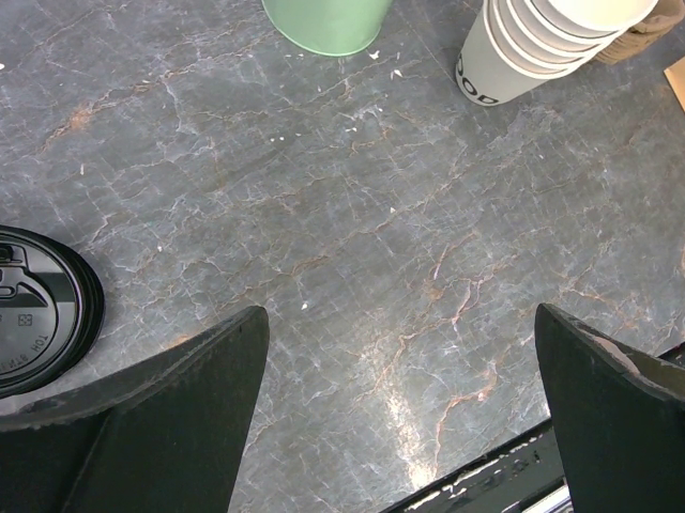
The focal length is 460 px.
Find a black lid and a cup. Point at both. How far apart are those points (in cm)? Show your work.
Black lid: pixel (25, 296), depth ≈ 25.3 cm
Cup: pixel (493, 80), depth ≈ 37.1 cm
Gap in the image plane ≈ 32.6 cm
Depth gap = 37.1 − 25.3 = 11.8 cm
Straight-line distance = √(gap in the image plane² + depth gap²) = √(32.6² + 11.8²) = 34.7 cm
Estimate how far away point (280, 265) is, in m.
0.344
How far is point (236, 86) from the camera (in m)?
0.358
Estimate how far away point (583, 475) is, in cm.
10.8
